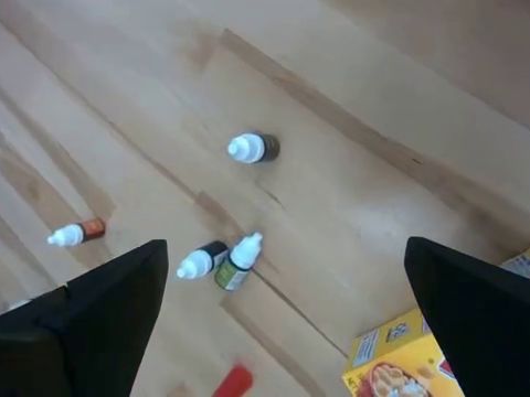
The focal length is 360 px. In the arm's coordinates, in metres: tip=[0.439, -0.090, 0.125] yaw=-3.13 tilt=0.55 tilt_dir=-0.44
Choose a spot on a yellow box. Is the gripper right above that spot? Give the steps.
Yellow box: at (413, 353)
Where the gripper would land: (381, 202)
Offset right in the picture ≈ 0.028 m
Offset up in the picture ≈ -0.070 m
Picture right, in the arm's axes = (cos(yaw), sin(yaw)) = (cos(-3.13), sin(-3.13)) = (-1.000, -0.012)
Picture up, in the arm's axes = (-sin(yaw), cos(yaw)) = (0.012, -1.000)
Move = offset right × picture right + offset up × picture up = 0.028 × (-1.000, -0.012) + (-0.070) × (0.012, -1.000) = (-0.029, 0.070) m
Goal = tip + move = (0.439, -0.090) + (-0.029, 0.070) = (0.410, -0.020) m
Distance to move = √((-0.029)² + 0.070²) = 0.076 m
Lined up (within 0.02 m)? 0.076 ≥ 0.02, so no
